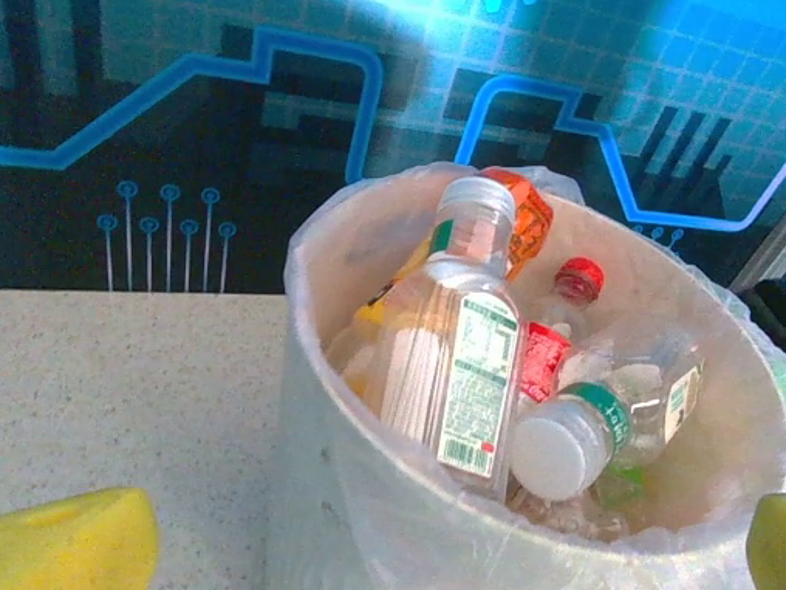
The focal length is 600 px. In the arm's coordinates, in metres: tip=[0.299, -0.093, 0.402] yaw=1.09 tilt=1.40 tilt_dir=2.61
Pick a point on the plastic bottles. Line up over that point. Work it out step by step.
Plastic bottles: pixel (466, 356)
Going straight down, the gripper lands: below the image
Error right in the image ≈ 0.032 m
Error up in the image ≈ 0.132 m
Image right, in the arm's axes = (cos(yaw), sin(yaw)) = (cos(1.09), sin(1.09)) = (0.462, 0.887)
Image up, in the arm's axes = (-sin(yaw), cos(yaw)) = (-0.887, 0.462)
Move = error right × image right + error up × image up = 0.032 × (0.462, 0.887) + 0.132 × (-0.887, 0.462) = (-0.102, 0.089) m
Target = tip + move = (0.299, -0.093) + (-0.102, 0.089) = (0.197, -0.004) m
Length of the move = √((-0.102)² + 0.089²) = 0.135 m
Lined up already (within 0.02 m)? 0.135 ≥ 0.02, so no
